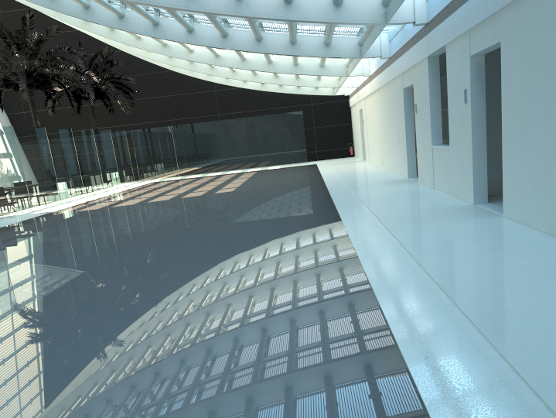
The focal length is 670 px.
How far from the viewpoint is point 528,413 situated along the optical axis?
3.07m

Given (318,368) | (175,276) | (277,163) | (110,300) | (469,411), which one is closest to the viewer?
(469,411)

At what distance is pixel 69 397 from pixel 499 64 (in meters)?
10.1

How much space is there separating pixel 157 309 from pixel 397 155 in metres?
15.5

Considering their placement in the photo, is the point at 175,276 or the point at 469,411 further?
the point at 175,276

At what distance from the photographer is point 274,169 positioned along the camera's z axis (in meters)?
36.0

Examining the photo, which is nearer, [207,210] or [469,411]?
[469,411]

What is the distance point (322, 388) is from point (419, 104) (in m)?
13.1

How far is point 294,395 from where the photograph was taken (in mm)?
3763

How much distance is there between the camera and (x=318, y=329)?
5092mm

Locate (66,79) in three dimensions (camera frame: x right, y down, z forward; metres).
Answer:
(-10.23, -6.02, 35.64)

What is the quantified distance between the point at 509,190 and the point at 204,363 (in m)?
6.05

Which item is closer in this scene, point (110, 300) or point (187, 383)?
point (187, 383)

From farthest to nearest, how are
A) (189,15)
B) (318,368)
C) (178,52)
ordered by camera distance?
(178,52), (189,15), (318,368)

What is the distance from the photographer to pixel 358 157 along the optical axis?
121ft

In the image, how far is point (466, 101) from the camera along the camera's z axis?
1145cm

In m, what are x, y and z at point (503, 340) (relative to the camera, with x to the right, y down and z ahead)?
(1.43, 0.81, 4.15)

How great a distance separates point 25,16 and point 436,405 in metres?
26.8

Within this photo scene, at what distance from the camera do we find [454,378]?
368cm

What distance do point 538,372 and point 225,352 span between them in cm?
220

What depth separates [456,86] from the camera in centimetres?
1217

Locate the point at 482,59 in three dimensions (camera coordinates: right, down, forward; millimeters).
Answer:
(3194, -2267, 11136)

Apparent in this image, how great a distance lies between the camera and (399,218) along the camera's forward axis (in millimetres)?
10669
